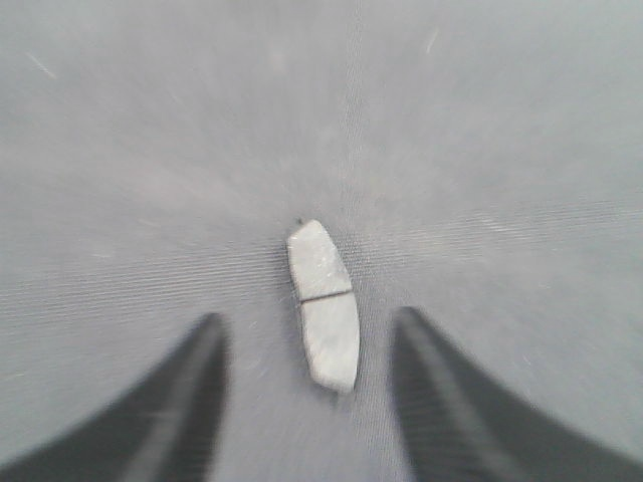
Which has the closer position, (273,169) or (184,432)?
(184,432)

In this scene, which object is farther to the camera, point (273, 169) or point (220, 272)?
point (273, 169)

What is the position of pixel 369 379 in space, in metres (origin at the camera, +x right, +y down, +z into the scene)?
(0.034, 0.092, 0.293)

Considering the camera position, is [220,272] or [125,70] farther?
[125,70]

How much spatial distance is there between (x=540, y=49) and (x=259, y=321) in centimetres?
30.9

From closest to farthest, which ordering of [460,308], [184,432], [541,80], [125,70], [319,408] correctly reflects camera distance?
1. [184,432]
2. [319,408]
3. [460,308]
4. [125,70]
5. [541,80]

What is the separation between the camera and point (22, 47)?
0.345 m

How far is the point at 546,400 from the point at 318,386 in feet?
0.449

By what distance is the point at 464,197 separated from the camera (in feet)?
1.132

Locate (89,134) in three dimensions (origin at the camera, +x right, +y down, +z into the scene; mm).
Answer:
(-146, -58, 330)

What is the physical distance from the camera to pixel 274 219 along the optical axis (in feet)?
1.062

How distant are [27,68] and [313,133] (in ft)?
0.655

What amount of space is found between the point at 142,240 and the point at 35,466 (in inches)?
10.07

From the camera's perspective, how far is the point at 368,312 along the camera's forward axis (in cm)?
30.8

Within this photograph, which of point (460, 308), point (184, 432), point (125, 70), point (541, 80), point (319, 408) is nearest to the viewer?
point (184, 432)

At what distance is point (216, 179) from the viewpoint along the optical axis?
1.080 feet

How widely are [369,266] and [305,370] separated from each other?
0.249 feet

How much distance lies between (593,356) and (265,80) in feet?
0.932

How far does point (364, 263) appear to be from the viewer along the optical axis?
12.57 inches

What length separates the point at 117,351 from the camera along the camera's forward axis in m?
0.284

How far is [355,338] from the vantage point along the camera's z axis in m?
0.298

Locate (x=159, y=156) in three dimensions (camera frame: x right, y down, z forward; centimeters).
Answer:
(-10.1, -4.4, 33.0)

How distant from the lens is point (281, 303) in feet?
0.996
